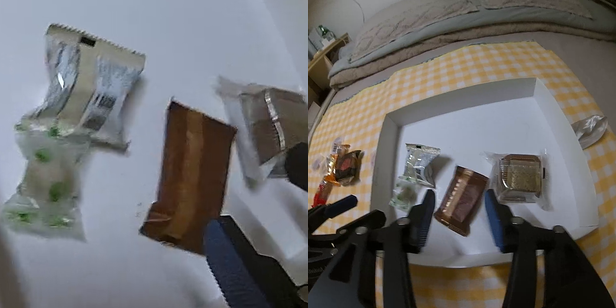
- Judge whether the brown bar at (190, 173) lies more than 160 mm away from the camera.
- Yes
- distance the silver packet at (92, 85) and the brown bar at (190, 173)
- 81 mm
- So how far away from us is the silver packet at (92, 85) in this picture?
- 208 mm
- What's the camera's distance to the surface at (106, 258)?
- 212 mm
